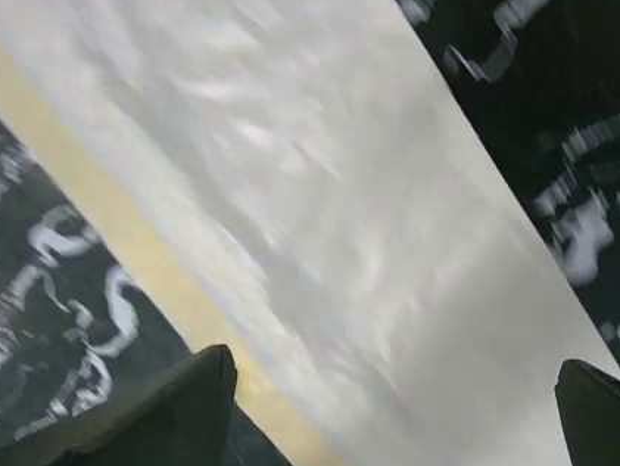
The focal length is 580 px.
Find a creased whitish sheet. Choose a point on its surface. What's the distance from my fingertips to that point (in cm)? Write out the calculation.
Where the fingertips would meet: at (389, 372), depth ≈ 14.9 cm
Creased whitish sheet: at (251, 83), depth ≈ 24.3 cm
Forward = object depth − fingertip depth = 24.3 − 14.9 = 9.4 cm
Right of the fingertips ≈ -5.9 cm
Down from the fingertips ≈ -10.9 cm
Distance = √(forward² + right² + down²) = √(9.4² + (-5.9)² + (-10.9)²) = 15.6 cm
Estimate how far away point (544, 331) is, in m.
0.273
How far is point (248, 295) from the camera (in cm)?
27.6
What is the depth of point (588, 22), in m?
0.227
